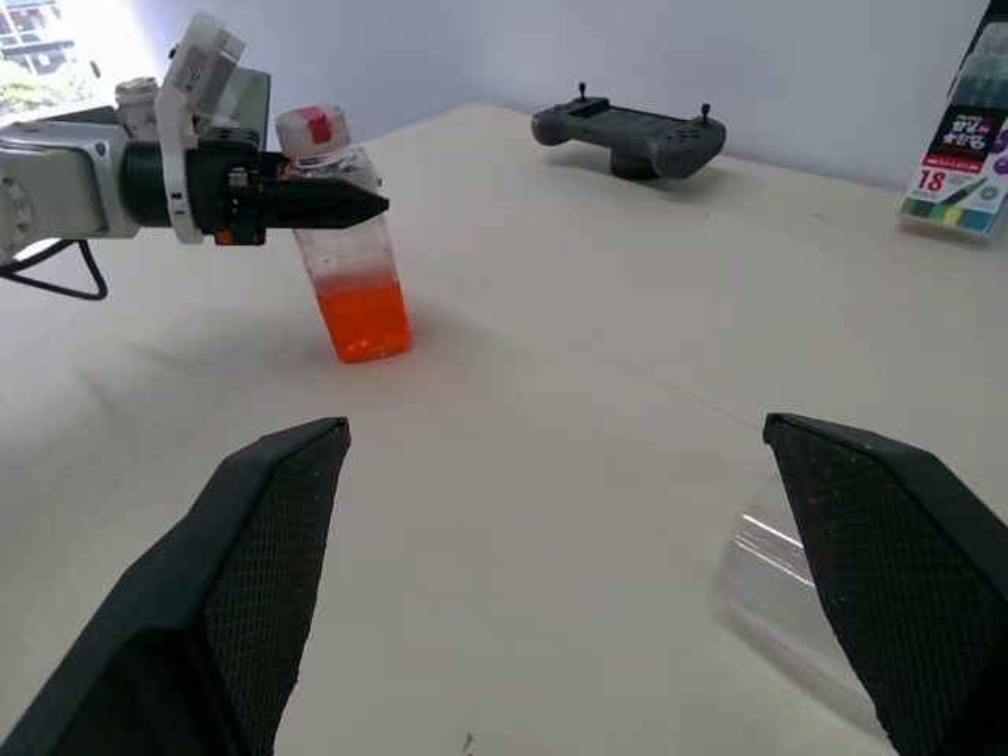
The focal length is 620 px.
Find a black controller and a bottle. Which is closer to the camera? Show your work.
Black controller: pixel (652, 145), depth ~ 58.7 cm
Bottle: pixel (352, 263), depth ~ 37.7 cm
Depths: 37.7 < 58.7
Closer: bottle
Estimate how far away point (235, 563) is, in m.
0.06
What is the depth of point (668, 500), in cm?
30.8
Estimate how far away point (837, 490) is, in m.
0.08
